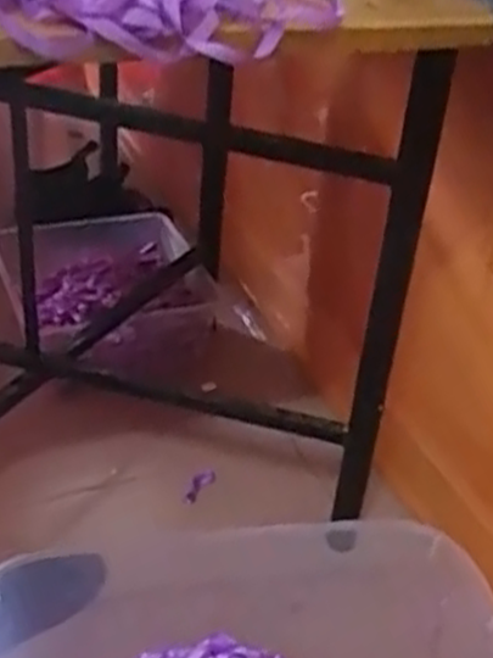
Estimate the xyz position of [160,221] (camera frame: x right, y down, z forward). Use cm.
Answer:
(-13.9, -17.3, 153.7)

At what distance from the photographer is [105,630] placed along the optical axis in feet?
3.588

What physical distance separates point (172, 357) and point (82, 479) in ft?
0.821

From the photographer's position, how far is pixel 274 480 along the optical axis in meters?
1.347

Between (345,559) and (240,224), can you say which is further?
(240,224)

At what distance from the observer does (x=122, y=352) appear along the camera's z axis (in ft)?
4.449

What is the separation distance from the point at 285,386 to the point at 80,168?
0.557 metres

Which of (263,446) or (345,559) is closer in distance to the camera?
(345,559)

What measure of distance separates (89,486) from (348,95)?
2.138ft

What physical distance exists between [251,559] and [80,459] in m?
0.335

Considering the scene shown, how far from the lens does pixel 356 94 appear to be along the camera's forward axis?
4.263 feet

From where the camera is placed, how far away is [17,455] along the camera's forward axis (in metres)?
1.284

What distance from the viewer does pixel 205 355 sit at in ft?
4.985

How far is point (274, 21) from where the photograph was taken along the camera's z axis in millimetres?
603

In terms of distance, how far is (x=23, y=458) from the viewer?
1.289 meters

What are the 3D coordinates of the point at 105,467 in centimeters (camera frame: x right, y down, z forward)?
(-19.8, 19.5, 132.6)

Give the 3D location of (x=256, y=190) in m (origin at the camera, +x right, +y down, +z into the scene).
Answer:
(0.017, -0.233, 1.601)

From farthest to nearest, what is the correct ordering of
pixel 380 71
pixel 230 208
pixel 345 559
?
pixel 230 208 → pixel 380 71 → pixel 345 559

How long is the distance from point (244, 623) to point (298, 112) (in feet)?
2.305

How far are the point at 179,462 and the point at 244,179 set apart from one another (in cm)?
50.4

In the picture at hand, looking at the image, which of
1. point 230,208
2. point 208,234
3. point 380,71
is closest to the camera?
point 380,71

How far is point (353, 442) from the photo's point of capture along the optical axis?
110.5 centimetres

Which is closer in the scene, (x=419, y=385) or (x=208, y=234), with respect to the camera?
(x=419, y=385)
